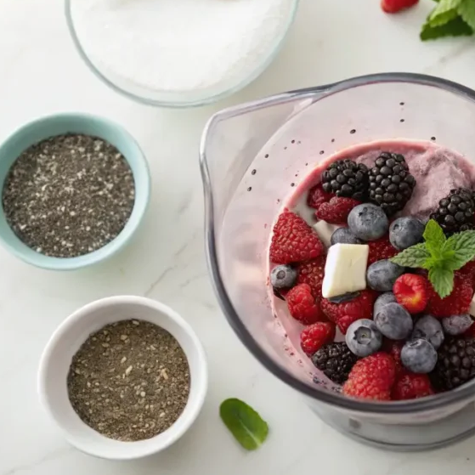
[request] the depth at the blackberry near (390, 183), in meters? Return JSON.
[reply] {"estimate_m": 0.522}
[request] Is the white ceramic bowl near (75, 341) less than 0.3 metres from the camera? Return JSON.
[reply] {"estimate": false}
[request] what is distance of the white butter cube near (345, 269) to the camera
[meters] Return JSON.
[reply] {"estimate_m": 0.512}
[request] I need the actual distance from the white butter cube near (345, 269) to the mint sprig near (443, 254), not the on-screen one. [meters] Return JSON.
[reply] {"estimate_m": 0.042}
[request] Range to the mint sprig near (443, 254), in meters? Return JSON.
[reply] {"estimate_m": 0.500}
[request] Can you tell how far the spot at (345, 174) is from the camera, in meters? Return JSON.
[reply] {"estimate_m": 0.529}
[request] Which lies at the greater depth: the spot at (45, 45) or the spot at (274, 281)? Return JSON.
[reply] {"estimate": "spot at (45, 45)"}
